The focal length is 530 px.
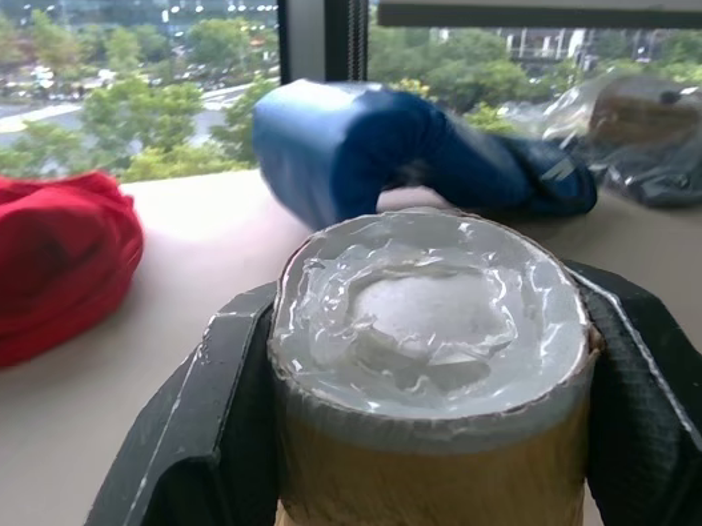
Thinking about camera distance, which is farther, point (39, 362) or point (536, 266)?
point (39, 362)

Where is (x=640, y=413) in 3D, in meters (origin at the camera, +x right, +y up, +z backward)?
(0.034, -0.018, -0.061)

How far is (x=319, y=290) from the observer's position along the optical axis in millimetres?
83

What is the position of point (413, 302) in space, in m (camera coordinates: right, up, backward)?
(0.010, -0.006, -0.080)

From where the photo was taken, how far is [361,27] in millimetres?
727

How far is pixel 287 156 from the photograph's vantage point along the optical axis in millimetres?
421

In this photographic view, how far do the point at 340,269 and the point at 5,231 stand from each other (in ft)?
0.89

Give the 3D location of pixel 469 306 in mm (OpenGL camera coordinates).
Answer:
(18, -7, -78)

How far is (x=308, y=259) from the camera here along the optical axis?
0.291 feet

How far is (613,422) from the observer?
6.6cm

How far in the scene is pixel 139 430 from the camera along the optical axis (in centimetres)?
6.2

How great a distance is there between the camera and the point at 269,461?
73mm

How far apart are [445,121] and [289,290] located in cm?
33.0

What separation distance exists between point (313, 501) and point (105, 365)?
23.9 cm

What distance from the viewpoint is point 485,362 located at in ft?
0.23

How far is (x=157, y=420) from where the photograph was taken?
2.46 inches

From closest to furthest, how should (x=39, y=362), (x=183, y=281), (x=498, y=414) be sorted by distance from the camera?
(x=498, y=414)
(x=39, y=362)
(x=183, y=281)

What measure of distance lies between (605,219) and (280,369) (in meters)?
0.46

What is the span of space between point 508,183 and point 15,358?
37.1cm

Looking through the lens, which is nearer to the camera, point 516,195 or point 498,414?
point 498,414

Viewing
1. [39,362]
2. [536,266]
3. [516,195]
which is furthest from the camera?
[516,195]

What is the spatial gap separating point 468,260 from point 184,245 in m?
0.35
